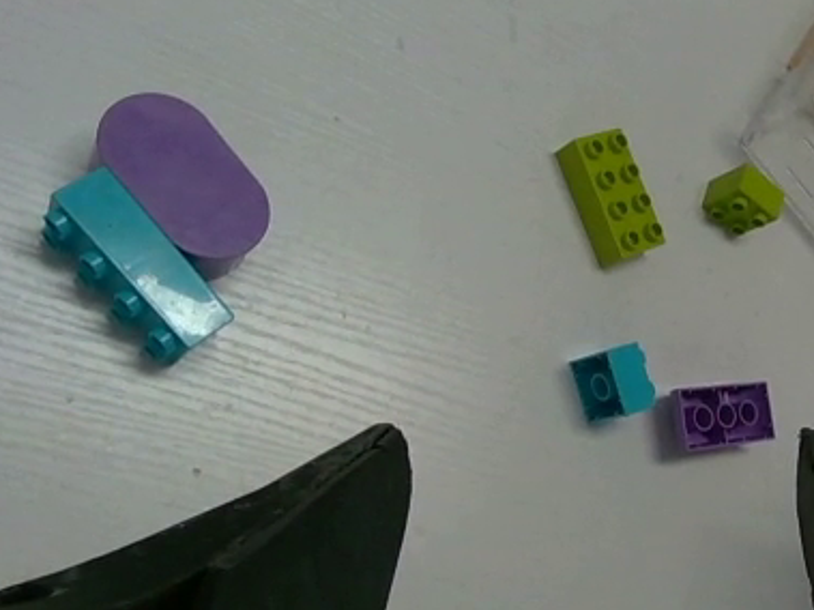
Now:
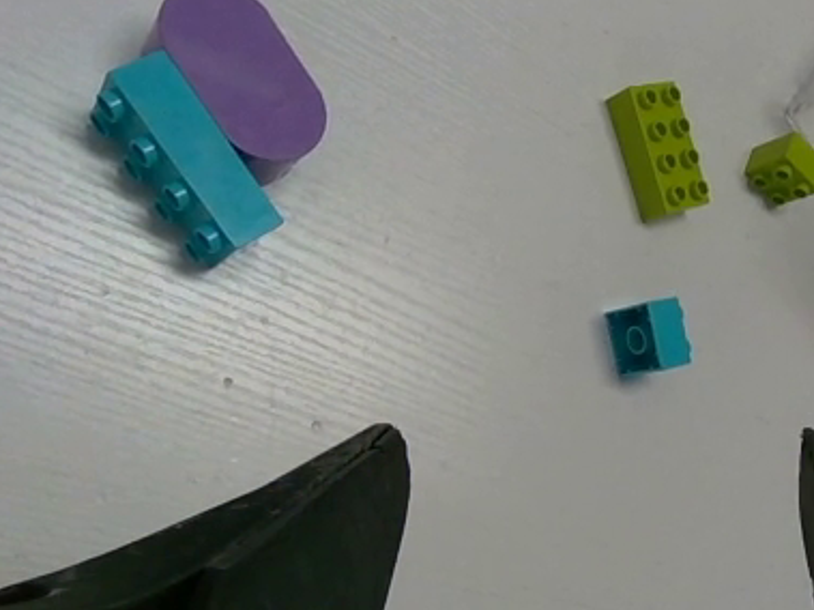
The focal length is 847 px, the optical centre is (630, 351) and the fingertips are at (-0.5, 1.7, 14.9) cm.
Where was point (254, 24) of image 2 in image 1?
[192, 130]
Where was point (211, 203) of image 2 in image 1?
[161, 307]
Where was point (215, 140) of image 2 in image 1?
[161, 246]
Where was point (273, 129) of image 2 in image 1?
[218, 228]
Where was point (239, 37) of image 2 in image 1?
[178, 145]
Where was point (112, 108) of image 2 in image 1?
[59, 226]
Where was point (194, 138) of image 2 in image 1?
[140, 247]
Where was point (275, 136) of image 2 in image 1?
[221, 234]
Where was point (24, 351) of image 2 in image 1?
out of view
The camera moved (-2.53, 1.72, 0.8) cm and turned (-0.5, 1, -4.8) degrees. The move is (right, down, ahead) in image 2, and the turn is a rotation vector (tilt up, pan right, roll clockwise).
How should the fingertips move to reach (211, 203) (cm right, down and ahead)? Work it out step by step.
Match in image 1: (161, 307)
Lens distortion: small
Corrected for the turn = (161, 307) rotated by (0.5, -1, 4.8) degrees = (147, 259)
Shift in x = 147 - 211 = -64 px
Pixels from centre = 147 - 630 = -483 px
Depth = (focal length * move right - pixels from centre * move ahead) / shift = (847 * (-2.53) - (-483) * 0.8) / (-64) = (-2142.91 - (-386.4)) / (-64) = -1756.51 / (-64) = 27.4 cm
Right of the camera ≈ -13.8 cm
Down from the camera ≈ -4.8 cm
From the fingertips = (right, down, depth) - fingertips = (-13.8, -4.8, 27.4) - (-0.5, 1.7, 14.9) = (-13.3, -6.5, 12.5) cm
Between the fingers? no
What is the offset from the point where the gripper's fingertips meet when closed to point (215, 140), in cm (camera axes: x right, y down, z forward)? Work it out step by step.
Match in image 1: (161, 246)
Lens distortion: small
Corrected for the turn = (161, 246) rotated by (0.5, -1, 4.8) degrees = (152, 197)
Shift in x = 152 - 215 = -63 px
Pixels from centre = 152 - 630 = -478 px
Depth = (focal length * move right - pixels from centre * move ahead) / shift = (847 * (-2.53) - (-478) * 0.8) / (-63) = (-2142.91 - (-382.4)) / (-63) = -1760.51 / (-63) = 27.9 cm
Right of the camera = (x - centre x) * depth / focal length = (215 - 630) * 27.9 / 847 = -13.7 cm
Down from the camera = (y - centre y) * depth / focal length = (140 - 351) * 27.9 / 847 = -7.0 cm
From the fingertips = (right, down, depth) - fingertips = (-13.7, -7.0, 27.9) - (-0.5, 1.7, 14.9) = (-13.2, -8.7, 13.0) cm
Between the fingers? no
